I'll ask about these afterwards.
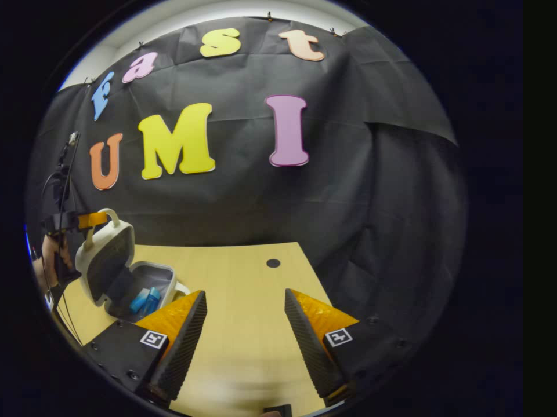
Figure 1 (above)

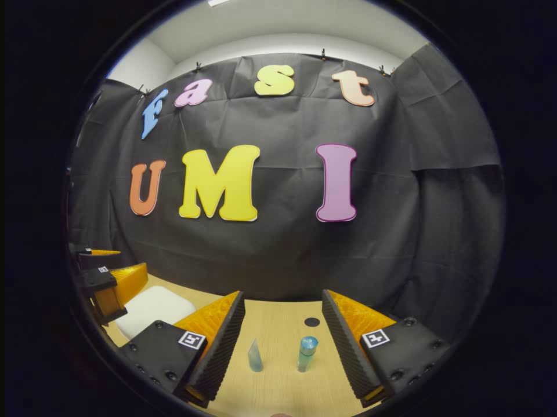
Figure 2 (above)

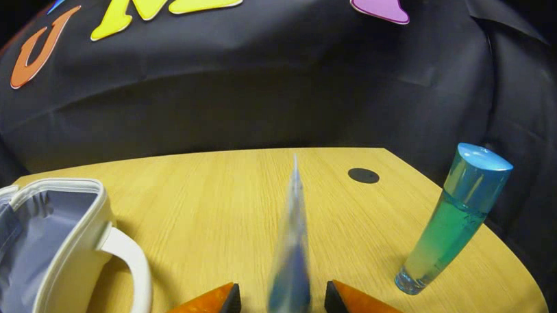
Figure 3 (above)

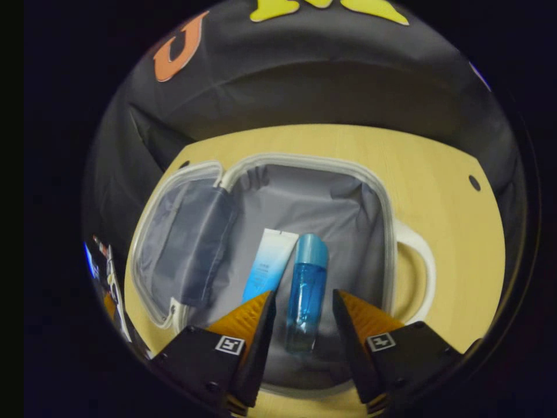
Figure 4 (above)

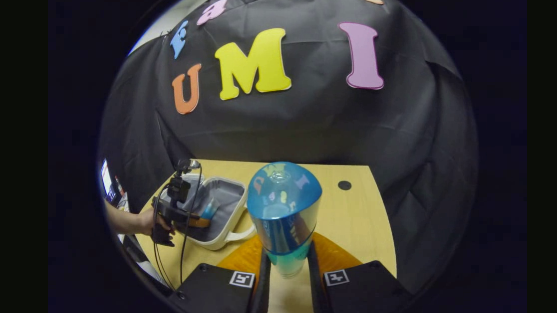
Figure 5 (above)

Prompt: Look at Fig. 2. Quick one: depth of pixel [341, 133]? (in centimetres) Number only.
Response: 69.4

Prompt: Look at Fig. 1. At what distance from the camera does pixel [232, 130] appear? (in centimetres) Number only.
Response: 69.4

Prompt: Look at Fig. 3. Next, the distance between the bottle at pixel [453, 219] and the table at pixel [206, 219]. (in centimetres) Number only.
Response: 23.0

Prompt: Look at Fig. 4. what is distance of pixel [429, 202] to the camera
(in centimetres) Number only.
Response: 26.3

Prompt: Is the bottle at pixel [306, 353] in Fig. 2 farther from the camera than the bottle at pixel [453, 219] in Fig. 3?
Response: yes

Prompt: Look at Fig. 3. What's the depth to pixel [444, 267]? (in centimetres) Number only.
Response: 10.1

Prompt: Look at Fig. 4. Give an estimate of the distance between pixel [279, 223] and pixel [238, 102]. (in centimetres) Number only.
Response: 44.4

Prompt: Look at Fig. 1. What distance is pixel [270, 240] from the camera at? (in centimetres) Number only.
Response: 87.1

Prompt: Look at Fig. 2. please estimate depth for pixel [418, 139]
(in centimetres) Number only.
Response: 68.9

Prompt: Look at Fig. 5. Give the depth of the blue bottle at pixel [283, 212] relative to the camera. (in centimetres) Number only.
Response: 6.3

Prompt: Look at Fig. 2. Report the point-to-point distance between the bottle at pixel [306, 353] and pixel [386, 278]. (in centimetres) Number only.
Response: 60.3

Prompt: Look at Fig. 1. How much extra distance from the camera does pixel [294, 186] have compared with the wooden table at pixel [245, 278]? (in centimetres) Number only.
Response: 17.0

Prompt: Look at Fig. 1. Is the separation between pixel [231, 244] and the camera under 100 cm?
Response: yes

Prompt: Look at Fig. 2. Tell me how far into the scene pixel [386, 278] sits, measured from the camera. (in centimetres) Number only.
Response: 70.9

